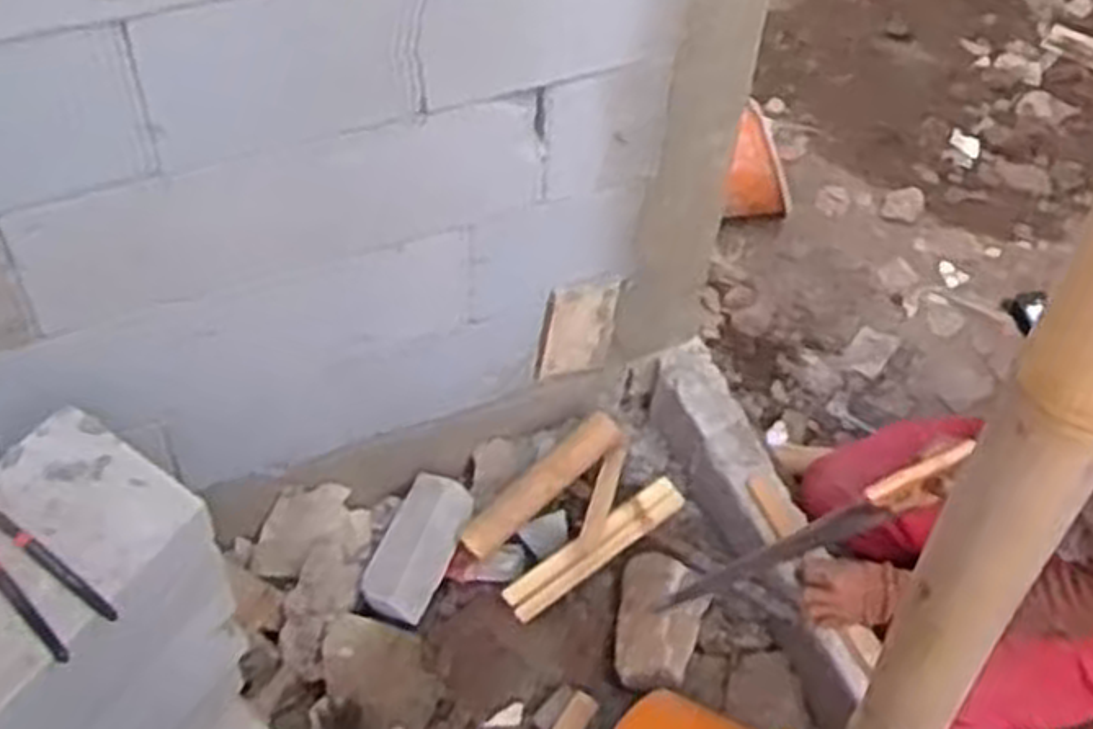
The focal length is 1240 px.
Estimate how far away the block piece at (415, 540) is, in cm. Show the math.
Endpoints: (454, 479), (382, 616)
True span ≈ 21.9 cm
Apparent span = √((454 − 382)² + (616 − 479)²) = 155 px
Distance from the camera = focal length × true span / apparent span = 1240 × 21.9 / 155 = 175.2 cm
